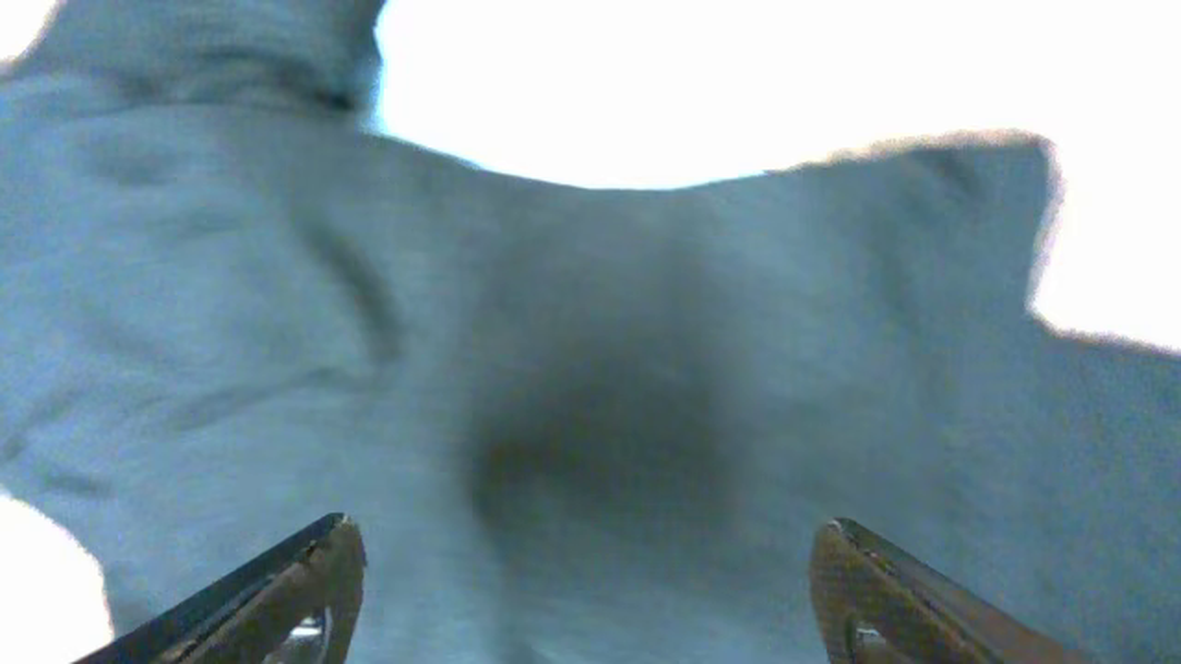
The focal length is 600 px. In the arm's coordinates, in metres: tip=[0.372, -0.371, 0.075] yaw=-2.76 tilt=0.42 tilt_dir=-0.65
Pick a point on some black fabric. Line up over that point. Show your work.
Black fabric: at (408, 305)
Where the gripper would land: (646, 436)
Gap right in the picture ≈ -0.071 m
Gap up in the picture ≈ 0.036 m
Picture right, in the arm's axes = (cos(yaw), sin(yaw)) = (cos(-2.76), sin(-2.76)) = (-0.928, -0.372)
Picture up, in the arm's axes = (-sin(yaw), cos(yaw)) = (0.372, -0.928)
Move = gap right × picture right + gap up × picture up = -0.071 × (-0.928, -0.372) + 0.036 × (0.372, -0.928) = (0.079, -0.007) m
Target = tip + move = (0.372, -0.371) + (0.079, -0.007) = (0.451, -0.378) m
Length of the move = √(0.079² + (-0.007)²) = 0.079 m
Lined up already (within 0.02 m)? 0.079 ≥ 0.02, so no
